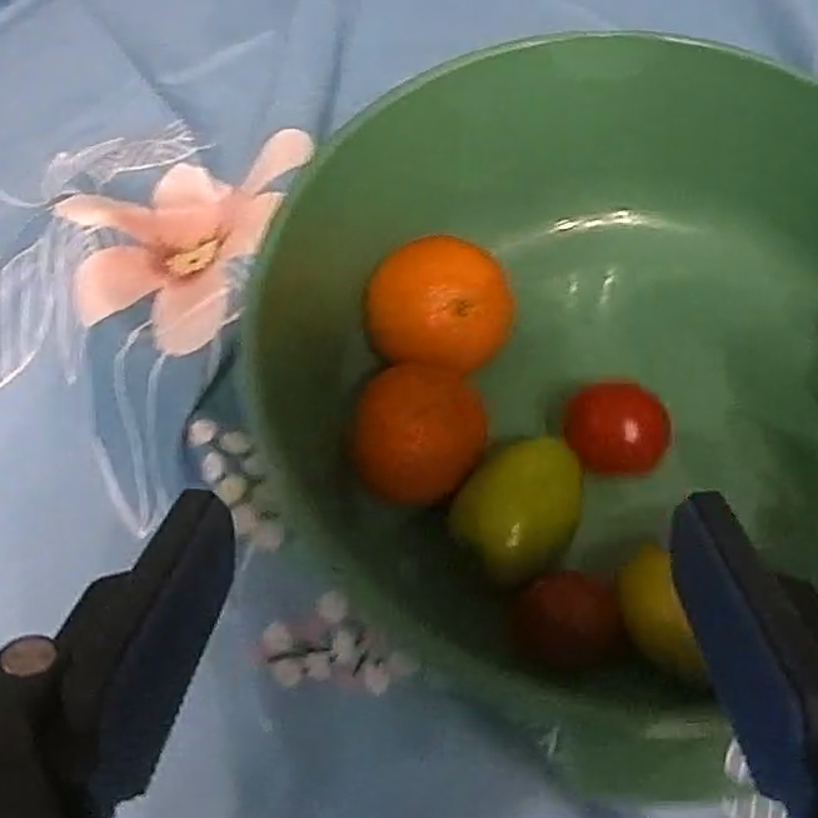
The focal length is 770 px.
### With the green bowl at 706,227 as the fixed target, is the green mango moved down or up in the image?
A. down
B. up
B. up

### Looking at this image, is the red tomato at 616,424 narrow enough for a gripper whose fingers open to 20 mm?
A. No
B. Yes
A. No

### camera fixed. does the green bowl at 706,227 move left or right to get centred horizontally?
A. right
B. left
B. left

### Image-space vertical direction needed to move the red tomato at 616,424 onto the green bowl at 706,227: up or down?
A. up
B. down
A. up

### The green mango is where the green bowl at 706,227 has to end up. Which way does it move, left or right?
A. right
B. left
B. left

